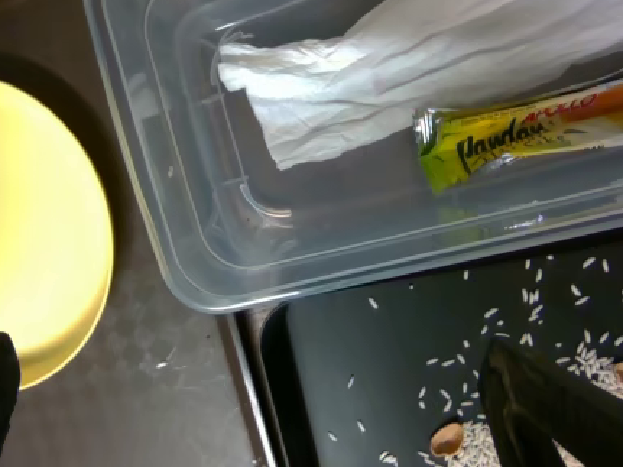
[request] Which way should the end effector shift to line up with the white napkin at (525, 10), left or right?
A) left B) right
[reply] B
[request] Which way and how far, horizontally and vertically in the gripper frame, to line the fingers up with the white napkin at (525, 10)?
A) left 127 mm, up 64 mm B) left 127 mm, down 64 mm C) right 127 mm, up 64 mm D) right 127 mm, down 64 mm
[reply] C
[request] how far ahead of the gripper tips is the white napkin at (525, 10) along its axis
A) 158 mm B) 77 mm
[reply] A
